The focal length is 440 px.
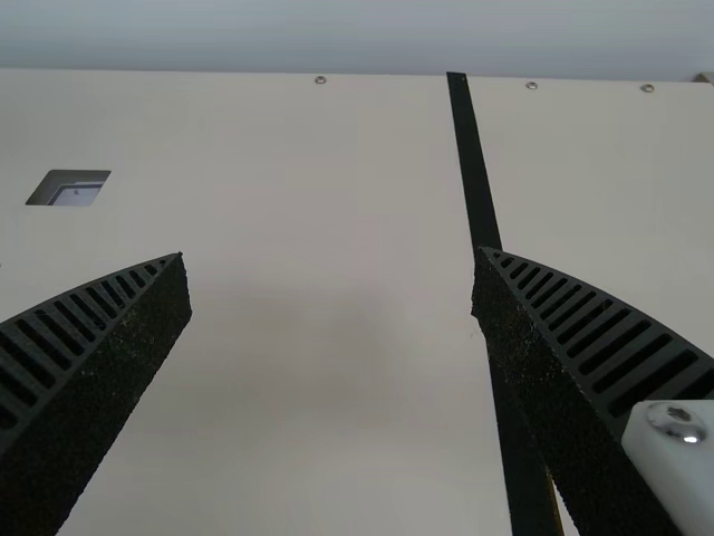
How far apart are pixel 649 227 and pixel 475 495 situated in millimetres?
287

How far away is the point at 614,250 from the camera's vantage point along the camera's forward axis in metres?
0.37

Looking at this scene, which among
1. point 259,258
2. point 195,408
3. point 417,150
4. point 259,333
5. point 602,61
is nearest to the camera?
point 195,408

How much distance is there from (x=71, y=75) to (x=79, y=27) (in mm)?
78

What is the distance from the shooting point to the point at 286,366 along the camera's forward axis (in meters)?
0.30

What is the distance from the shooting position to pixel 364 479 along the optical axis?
10.05 inches

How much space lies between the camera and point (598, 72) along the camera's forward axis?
22.94 inches

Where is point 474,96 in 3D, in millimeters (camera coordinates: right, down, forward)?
(137, -200, 512)

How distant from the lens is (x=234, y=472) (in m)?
0.26

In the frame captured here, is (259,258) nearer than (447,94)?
Yes

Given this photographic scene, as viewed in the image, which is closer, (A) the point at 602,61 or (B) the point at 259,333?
(B) the point at 259,333

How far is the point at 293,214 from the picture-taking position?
0.39 meters

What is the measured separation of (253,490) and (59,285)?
23.0 centimetres

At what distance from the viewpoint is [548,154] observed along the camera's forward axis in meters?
0.45

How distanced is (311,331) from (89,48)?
54.7cm

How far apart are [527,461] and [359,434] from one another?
0.10m

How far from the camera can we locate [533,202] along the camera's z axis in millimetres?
402

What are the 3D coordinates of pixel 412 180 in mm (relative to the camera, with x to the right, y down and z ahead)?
(52, -83, 420)

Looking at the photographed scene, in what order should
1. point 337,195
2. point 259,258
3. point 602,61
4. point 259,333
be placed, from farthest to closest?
point 602,61 → point 337,195 → point 259,258 → point 259,333

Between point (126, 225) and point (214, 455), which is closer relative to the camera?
point (214, 455)

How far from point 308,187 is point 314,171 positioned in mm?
23

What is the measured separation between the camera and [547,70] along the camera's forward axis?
58.5cm

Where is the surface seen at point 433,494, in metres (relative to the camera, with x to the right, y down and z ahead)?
(0.043, 0.129, 0.249)
